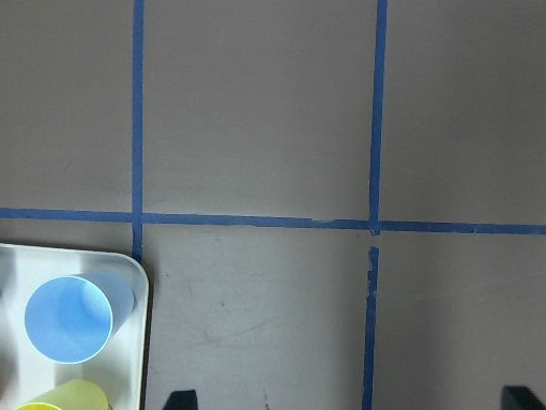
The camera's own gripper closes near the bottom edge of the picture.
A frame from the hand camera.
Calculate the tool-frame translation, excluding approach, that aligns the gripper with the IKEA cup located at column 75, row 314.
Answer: Move 22.6 centimetres to the left and 5.9 centimetres down.
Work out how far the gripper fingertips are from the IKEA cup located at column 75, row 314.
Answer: About 37.1 centimetres straight-line.
